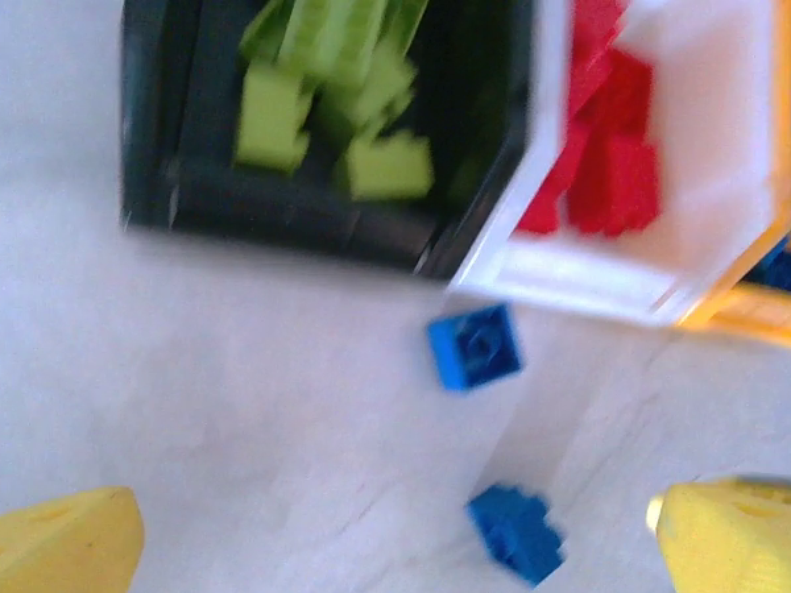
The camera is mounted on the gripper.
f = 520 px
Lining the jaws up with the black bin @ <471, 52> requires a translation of 1 in to the right and 3 in up.
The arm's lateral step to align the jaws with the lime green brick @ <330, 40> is 1 in to the left.
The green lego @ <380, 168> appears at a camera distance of 8 in.
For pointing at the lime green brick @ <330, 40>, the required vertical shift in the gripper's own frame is up.
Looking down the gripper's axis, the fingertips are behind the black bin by 6 in.
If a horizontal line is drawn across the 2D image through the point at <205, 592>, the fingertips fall above it.
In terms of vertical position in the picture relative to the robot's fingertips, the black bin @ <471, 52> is further up.
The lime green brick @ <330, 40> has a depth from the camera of 7 in.
